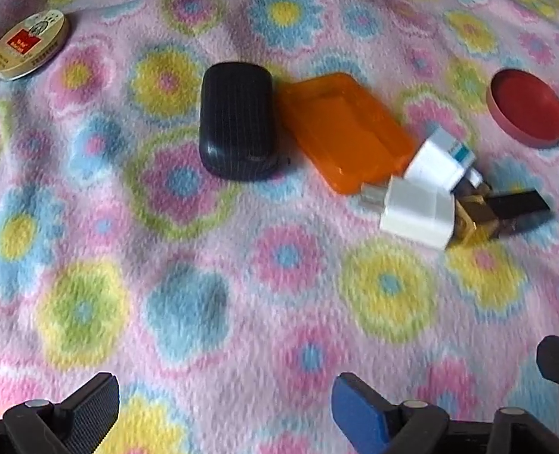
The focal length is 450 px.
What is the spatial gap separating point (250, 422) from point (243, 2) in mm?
302

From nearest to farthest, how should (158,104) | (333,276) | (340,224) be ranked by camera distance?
(333,276) → (340,224) → (158,104)

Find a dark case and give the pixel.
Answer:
[238,120]

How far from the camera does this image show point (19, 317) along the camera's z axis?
7.92 inches

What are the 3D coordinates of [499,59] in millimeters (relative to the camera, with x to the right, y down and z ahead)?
(197, -152, 342)

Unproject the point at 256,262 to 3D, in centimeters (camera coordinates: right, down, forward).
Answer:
(-1.2, 1.8, 22.9)

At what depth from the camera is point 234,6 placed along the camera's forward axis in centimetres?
31.9

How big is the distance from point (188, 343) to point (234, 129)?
0.412 ft

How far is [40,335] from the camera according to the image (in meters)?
0.196

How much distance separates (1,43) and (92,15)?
3.39 inches

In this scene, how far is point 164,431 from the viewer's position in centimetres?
17.9

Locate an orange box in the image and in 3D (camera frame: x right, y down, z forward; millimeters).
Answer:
(345, 130), at (40, -59, 265)

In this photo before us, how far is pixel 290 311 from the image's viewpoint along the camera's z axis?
20.8 centimetres

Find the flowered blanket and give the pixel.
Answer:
[116, 270]

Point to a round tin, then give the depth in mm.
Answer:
[29, 46], 289 mm

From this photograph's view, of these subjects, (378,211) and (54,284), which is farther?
(378,211)

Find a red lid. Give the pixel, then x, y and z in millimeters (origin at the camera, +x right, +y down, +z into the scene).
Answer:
[528, 107], at (209, -104, 321)

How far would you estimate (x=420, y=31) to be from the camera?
33.8cm

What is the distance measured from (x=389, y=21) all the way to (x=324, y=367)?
0.283 m

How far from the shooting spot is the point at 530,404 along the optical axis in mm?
197

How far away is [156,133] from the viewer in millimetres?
275
